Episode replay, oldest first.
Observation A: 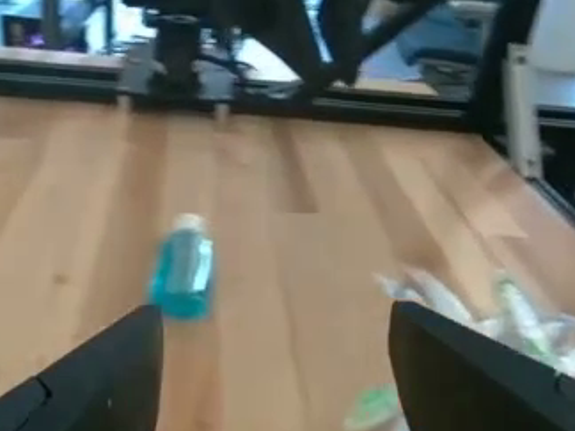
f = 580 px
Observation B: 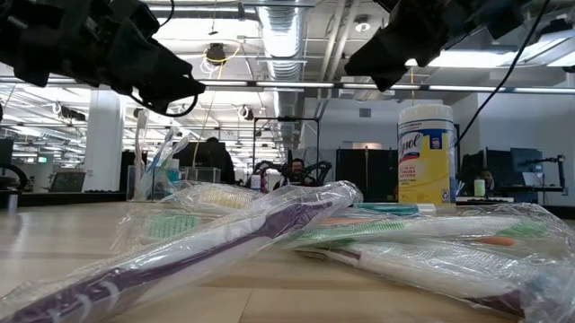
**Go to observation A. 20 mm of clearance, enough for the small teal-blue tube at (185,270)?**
no

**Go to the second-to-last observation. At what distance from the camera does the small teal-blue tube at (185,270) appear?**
roughly 362 mm

